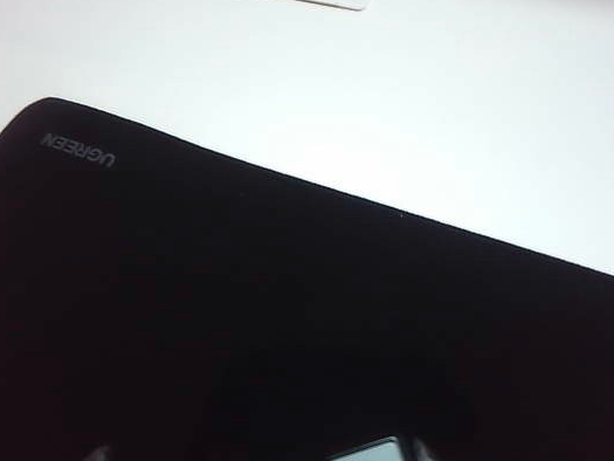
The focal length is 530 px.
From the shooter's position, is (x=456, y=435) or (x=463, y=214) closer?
(x=456, y=435)

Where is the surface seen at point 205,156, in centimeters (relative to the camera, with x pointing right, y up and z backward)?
(-4.4, 3.2, -22.9)

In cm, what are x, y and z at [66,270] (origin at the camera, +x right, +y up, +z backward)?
(-9.2, -1.5, -20.5)

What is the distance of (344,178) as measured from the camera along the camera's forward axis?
222mm

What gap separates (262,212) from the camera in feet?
0.699

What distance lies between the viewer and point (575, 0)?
267 mm

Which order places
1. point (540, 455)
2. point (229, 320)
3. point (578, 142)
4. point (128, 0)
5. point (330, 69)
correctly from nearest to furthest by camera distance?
point (540, 455) → point (229, 320) → point (578, 142) → point (330, 69) → point (128, 0)

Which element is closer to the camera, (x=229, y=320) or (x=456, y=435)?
(x=456, y=435)

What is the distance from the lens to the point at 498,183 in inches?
8.50

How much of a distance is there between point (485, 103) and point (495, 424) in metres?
0.139

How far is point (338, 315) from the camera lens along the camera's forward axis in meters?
0.189

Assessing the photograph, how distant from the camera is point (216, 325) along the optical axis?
0.189m

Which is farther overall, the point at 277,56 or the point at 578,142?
the point at 277,56

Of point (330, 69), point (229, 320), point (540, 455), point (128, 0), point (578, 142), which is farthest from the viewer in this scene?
point (128, 0)

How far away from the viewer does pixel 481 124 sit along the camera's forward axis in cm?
23.2

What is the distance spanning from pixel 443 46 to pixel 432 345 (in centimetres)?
15.0

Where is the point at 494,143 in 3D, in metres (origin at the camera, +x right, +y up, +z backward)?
(0.079, 0.037, -0.226)

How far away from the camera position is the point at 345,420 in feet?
0.558

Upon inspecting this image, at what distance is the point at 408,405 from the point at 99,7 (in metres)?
0.254

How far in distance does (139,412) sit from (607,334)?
159 mm

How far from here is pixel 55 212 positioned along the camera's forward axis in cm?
21.9

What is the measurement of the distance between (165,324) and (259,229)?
0.164ft

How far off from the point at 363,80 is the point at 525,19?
88 millimetres
